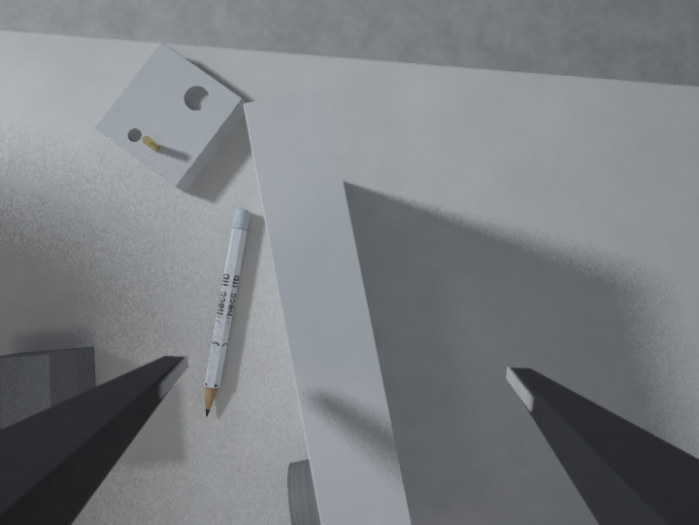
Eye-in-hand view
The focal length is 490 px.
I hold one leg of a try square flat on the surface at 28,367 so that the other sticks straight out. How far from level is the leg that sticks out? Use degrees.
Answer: 90 degrees
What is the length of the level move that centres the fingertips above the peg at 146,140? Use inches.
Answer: 7 inches
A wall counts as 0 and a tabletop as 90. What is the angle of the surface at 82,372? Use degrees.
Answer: 0 degrees
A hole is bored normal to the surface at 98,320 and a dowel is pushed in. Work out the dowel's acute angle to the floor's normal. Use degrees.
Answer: 0 degrees
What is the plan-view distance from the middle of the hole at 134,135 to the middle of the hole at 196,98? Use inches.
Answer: 2 inches
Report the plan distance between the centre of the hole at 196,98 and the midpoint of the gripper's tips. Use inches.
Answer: 7 inches
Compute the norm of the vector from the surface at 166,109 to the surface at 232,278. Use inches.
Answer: 5 inches
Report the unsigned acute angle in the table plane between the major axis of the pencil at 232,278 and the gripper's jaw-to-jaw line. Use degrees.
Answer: 83 degrees
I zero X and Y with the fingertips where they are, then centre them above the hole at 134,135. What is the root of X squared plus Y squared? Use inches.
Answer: 7 inches
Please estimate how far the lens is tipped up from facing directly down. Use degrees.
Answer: 4 degrees
